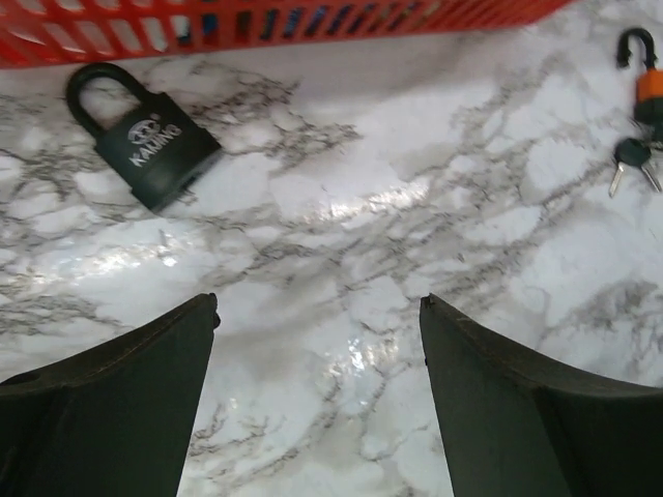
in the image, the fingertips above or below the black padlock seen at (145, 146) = below
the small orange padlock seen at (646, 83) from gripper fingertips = 384 millimetres
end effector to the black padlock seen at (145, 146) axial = 108 millimetres
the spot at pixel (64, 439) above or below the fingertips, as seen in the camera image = below
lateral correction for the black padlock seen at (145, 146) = left by 99 millimetres
